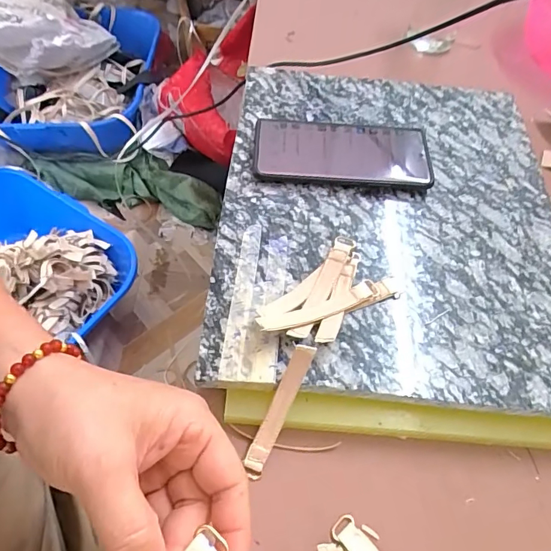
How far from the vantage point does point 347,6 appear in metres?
0.75

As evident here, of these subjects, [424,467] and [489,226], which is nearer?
[424,467]

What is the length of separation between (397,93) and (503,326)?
27.0cm

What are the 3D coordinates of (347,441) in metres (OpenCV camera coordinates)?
(0.051, 0.118, 0.317)

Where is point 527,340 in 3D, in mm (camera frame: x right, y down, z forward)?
(189, 49, 332)

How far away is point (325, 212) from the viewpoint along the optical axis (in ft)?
1.26

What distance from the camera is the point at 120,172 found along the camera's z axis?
1.26m

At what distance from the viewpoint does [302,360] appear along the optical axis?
29.6 centimetres

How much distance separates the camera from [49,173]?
1252 mm

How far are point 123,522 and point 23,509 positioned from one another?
0.16 metres

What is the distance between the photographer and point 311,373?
1.013 feet

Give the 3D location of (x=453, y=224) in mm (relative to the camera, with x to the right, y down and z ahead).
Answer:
(154, -44, 385)

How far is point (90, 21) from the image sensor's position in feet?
4.49

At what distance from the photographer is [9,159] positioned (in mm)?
1254

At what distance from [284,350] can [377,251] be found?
0.12m

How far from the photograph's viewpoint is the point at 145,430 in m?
0.20

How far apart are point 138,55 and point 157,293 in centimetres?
81.7

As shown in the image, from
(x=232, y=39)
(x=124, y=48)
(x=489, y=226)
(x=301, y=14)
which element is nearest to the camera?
(x=489, y=226)

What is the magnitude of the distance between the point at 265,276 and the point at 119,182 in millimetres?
1046

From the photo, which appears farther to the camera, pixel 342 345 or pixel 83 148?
pixel 83 148

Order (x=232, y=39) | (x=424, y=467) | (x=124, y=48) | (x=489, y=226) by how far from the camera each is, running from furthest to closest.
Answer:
(x=124, y=48)
(x=232, y=39)
(x=489, y=226)
(x=424, y=467)

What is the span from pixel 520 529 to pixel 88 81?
4.773 feet

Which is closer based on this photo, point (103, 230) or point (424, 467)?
point (424, 467)
